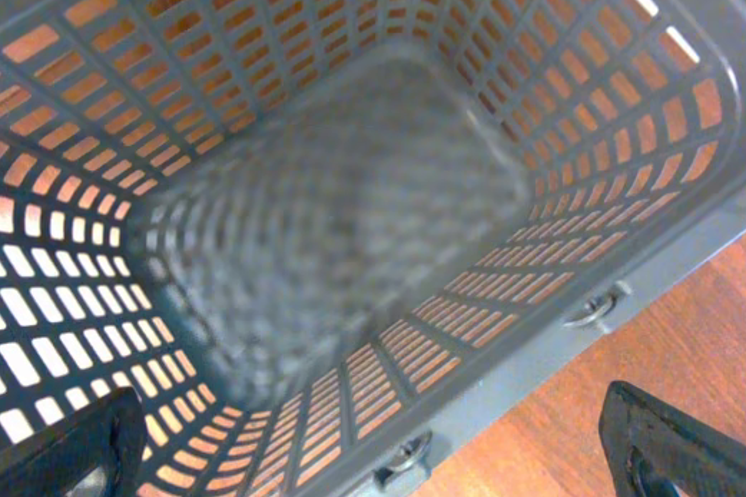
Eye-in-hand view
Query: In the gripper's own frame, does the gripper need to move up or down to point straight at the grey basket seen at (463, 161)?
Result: down
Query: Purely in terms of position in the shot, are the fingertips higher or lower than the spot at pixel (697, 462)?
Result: higher
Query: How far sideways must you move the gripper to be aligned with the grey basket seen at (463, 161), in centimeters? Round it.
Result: 9 right
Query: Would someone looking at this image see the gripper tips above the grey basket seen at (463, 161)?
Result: no
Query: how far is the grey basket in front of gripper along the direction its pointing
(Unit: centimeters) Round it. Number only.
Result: 38
